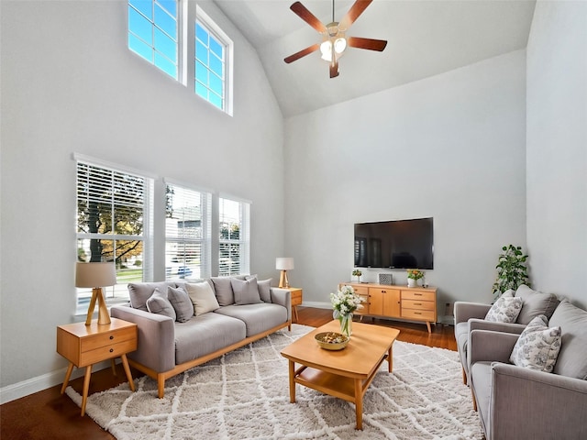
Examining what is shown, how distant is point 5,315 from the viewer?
2.50 meters

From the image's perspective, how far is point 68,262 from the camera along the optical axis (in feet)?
9.66

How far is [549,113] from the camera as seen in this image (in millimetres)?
3285

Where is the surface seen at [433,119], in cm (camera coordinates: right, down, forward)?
(241, -173, 511)

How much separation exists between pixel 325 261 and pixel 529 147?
148 inches

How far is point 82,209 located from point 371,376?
324cm

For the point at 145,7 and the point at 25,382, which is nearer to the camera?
the point at 25,382

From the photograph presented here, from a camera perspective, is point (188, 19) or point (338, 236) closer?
point (188, 19)

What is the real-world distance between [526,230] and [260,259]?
14.2 feet

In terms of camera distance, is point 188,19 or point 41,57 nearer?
point 41,57

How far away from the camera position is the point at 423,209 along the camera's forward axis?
5117 millimetres

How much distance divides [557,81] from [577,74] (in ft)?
2.06

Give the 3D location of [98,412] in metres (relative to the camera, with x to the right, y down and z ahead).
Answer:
(-1.48, 1.47, 2.26)

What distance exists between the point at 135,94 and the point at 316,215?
150 inches

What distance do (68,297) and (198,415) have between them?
5.91 ft

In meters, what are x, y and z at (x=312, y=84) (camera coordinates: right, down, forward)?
(0.37, -2.68, 5.88)

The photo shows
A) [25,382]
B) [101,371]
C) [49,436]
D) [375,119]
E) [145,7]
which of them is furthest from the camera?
[375,119]

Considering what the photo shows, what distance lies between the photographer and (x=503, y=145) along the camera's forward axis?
15.0ft

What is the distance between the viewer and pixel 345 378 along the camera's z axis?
2484 mm

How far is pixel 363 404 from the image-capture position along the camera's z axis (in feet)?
7.94

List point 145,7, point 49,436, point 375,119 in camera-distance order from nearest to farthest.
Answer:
point 49,436, point 145,7, point 375,119

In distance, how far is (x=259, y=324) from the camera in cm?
369

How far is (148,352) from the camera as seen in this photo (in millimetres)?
2623
